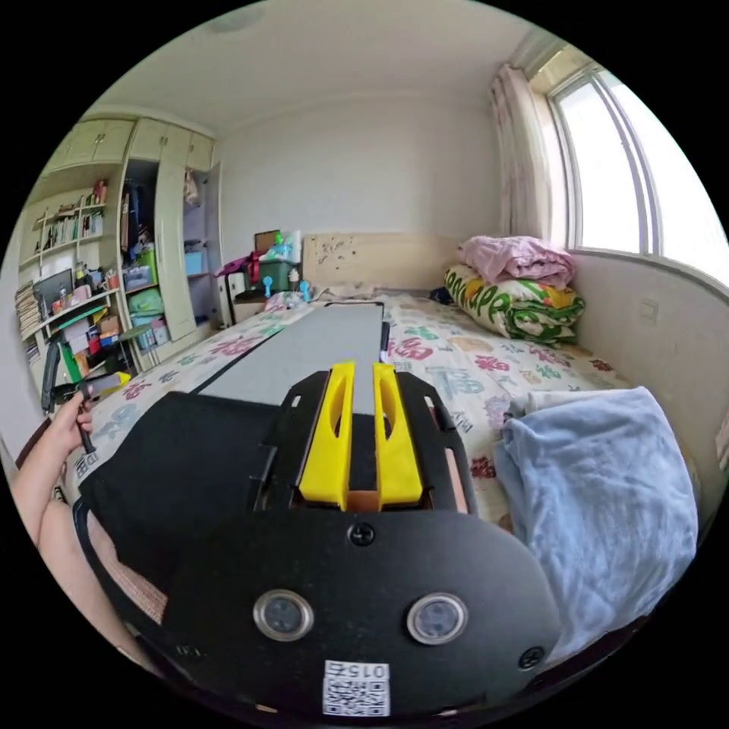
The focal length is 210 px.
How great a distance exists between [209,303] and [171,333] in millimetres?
1129

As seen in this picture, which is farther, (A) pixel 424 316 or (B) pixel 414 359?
(A) pixel 424 316

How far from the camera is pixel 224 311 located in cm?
273.2

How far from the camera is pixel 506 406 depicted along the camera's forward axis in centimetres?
57.5

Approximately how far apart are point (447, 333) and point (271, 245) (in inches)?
113.87

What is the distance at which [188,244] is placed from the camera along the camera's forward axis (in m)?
2.586

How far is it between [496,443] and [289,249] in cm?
316.4

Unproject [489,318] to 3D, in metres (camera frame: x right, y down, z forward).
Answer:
(0.880, -0.370, 1.308)

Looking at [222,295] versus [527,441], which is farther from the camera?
[222,295]

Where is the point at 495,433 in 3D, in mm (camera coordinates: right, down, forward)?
(345, 157, 480)

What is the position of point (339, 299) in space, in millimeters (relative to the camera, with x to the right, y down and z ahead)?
(-256, -814, 2325)

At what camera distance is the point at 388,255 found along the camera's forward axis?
2666 millimetres

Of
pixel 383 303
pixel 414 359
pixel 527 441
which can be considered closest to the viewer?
pixel 527 441

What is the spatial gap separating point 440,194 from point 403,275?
4.299 feet

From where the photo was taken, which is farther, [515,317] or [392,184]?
[392,184]

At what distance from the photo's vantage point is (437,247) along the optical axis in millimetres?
2543

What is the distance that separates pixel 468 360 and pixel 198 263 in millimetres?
4289

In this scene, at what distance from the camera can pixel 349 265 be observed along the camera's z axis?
2.762 metres

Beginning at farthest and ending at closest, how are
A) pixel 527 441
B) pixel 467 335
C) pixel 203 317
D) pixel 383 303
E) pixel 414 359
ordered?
pixel 203 317 → pixel 383 303 → pixel 467 335 → pixel 414 359 → pixel 527 441

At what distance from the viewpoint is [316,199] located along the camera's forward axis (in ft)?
8.032

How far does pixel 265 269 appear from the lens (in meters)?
2.534

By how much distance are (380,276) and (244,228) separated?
2324 millimetres

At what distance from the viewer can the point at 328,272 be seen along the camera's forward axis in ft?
9.242
